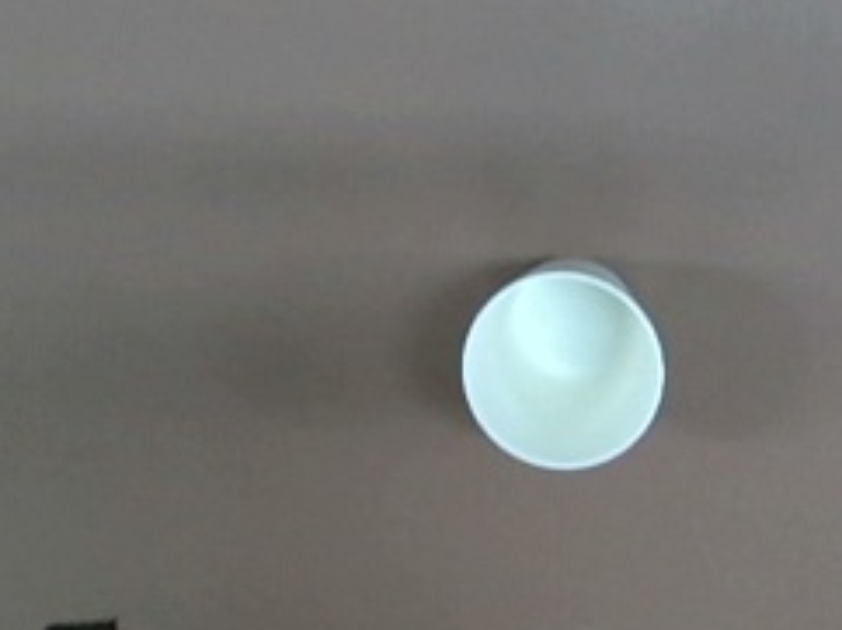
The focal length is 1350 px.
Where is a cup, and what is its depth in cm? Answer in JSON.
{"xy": [565, 370], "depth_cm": 54.7}
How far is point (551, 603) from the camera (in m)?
0.605
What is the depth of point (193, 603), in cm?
60.8
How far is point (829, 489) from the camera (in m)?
0.596
